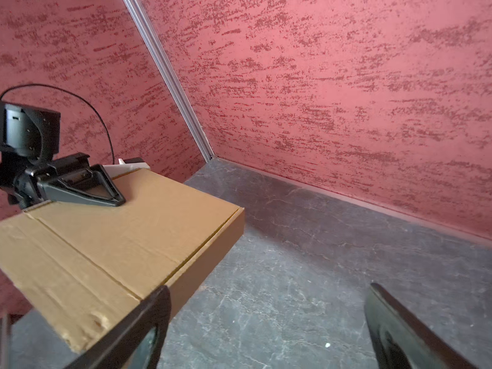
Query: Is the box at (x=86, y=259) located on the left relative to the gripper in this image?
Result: Yep
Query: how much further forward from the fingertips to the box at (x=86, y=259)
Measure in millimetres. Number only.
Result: 76
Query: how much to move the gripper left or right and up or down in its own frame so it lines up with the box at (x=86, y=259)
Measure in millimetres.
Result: left: 158, down: 57
